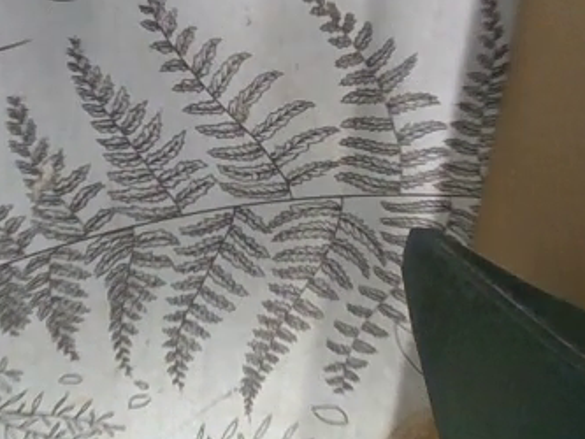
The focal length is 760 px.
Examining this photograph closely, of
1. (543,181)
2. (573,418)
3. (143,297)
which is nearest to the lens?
(573,418)

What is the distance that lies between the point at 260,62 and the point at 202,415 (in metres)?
0.085

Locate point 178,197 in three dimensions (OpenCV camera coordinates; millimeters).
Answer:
(-26, -5, 166)

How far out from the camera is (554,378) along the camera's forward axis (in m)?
0.092

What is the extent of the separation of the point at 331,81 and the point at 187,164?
1.42 inches

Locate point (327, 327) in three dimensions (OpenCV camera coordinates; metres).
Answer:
(0.008, 0.025, 0.182)

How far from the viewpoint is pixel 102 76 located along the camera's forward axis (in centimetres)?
15.5

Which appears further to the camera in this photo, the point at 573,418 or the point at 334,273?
the point at 334,273

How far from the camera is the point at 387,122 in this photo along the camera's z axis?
0.553ft

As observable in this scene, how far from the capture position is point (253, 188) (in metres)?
0.168

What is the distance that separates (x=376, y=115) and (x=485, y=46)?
2.8 cm

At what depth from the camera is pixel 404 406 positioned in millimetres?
192

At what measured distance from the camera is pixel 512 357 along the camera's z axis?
10.4 centimetres

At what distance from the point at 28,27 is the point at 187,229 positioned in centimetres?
5.5

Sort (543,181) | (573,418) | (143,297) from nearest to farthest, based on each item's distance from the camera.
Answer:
(573,418), (543,181), (143,297)

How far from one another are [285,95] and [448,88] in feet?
0.119

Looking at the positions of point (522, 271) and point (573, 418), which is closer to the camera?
point (573, 418)

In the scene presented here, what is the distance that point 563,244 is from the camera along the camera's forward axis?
0.143 meters

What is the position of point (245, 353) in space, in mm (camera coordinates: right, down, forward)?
(-12, 31, 180)

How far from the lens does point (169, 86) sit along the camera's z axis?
0.158 meters

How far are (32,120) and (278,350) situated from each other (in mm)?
77

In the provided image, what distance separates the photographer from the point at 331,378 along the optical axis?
186 mm

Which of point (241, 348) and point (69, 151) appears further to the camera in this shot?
point (241, 348)
